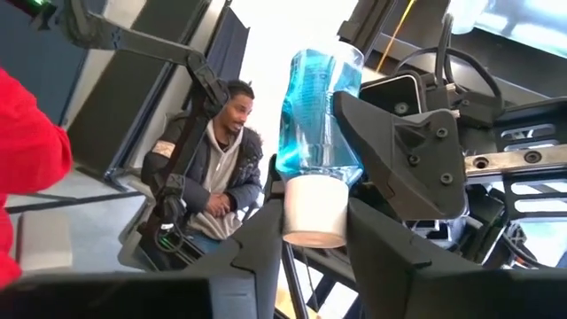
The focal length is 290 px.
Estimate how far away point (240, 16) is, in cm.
284.7
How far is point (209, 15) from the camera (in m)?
2.486
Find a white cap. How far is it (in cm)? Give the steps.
Pixel: (315, 202)
Edges: (313, 247), (318, 175)
Span in pixels = √((318 − 313)² + (247 − 175)²) = 72 px
Physical span ≈ 2.4 cm
Depth = focal length × physical span / span in pixels = 290 × 2.4 / 72 = 9.7 cm
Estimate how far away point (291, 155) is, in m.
0.103
